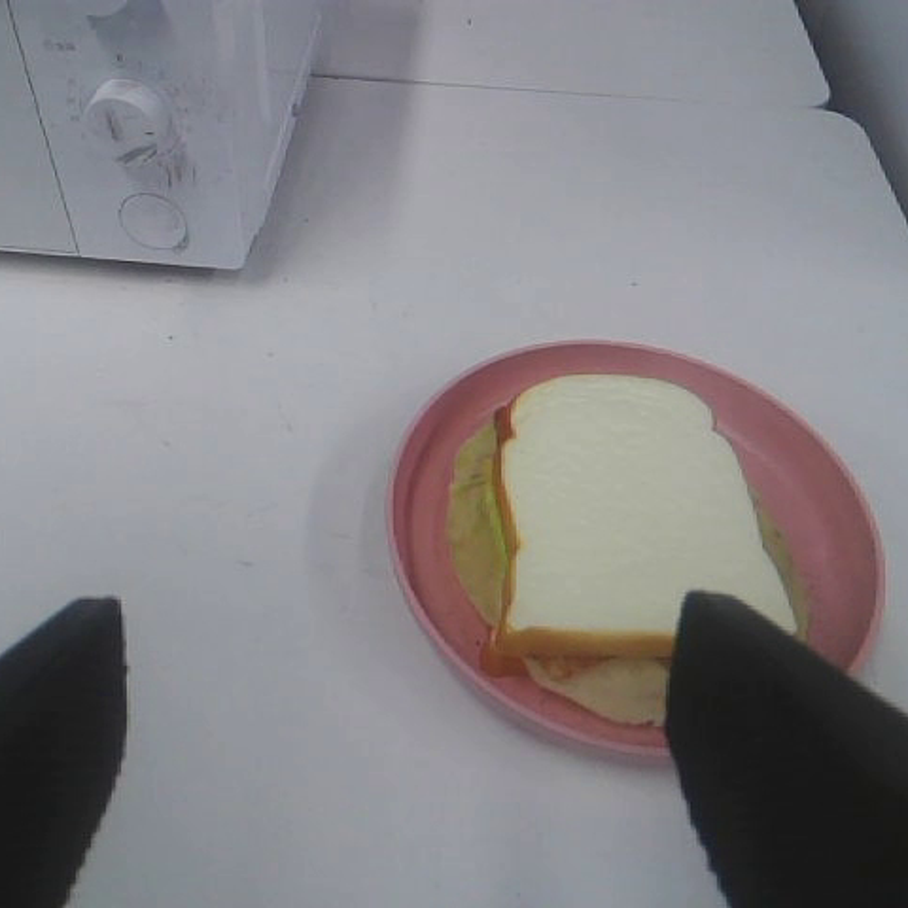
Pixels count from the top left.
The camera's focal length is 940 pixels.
does the round pink plate at (825, 471) fall within 20cm of gripper tips Answer: No.
does the sandwich at (617, 521) fall within 66cm of gripper tips Answer: Yes.
